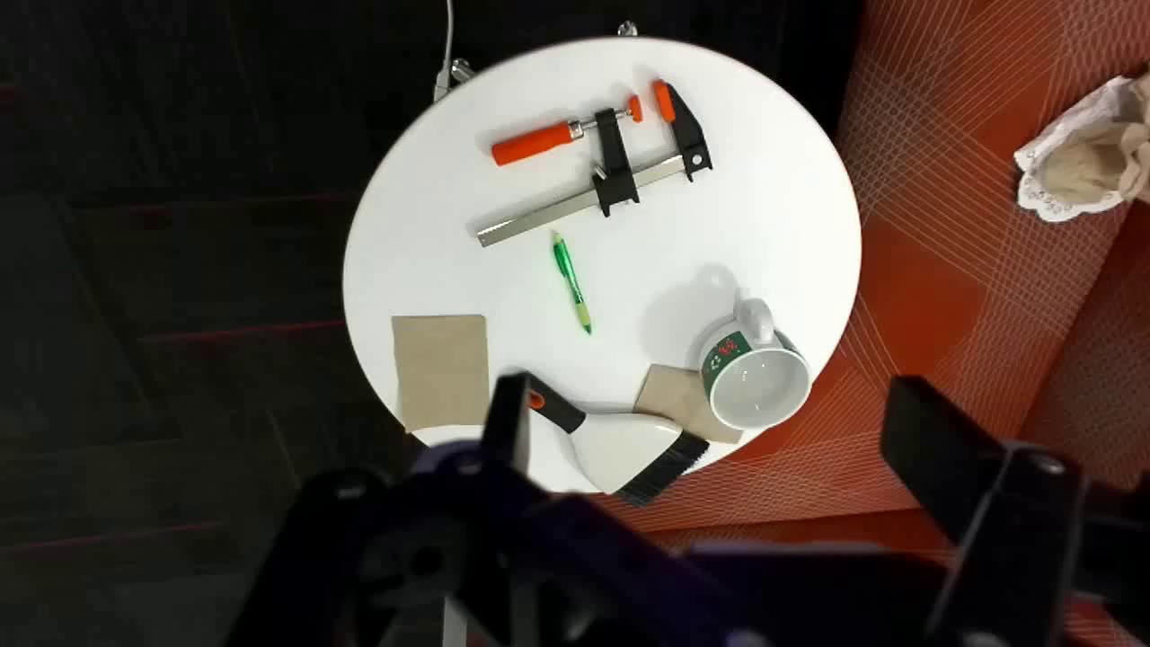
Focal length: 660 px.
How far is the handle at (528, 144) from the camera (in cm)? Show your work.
Actual size: about 7.8 cm
Edges: (493, 156), (569, 131)
Apparent size = sqrt((569 - 493)^2 + (156 - 131)^2) = 80 px
Depth = focal length * actual size / apparent size = 660 * 7.8 / 80 = 64.3 cm
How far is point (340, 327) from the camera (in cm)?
158.3
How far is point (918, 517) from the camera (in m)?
1.462
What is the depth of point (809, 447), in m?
1.336
